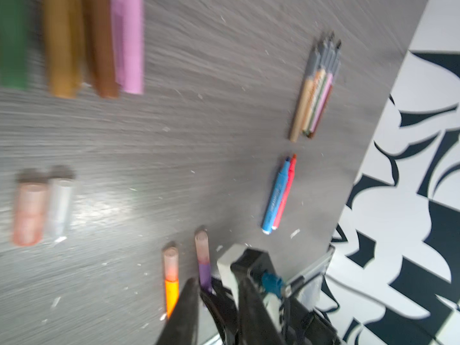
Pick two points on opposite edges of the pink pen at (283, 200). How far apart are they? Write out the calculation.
True size ≈ 12.2 cm
Edge pixels: (275, 229), (296, 155)
Size in the image = √((296 − 275)² + (229 − 155)²) = 77 px
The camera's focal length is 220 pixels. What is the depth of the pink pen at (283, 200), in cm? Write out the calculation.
Depth = focal length × true size ÷ size in the image = 220 × 12.2 ÷ 77 = 34.9 cm
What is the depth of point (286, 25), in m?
0.24
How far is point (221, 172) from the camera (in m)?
0.25
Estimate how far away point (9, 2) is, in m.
0.10
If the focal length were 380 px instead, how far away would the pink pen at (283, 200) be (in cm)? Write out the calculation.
Depth = focal length × true size ÷ size in the image = 380 × 12.2 ÷ 77 = 60.2 cm
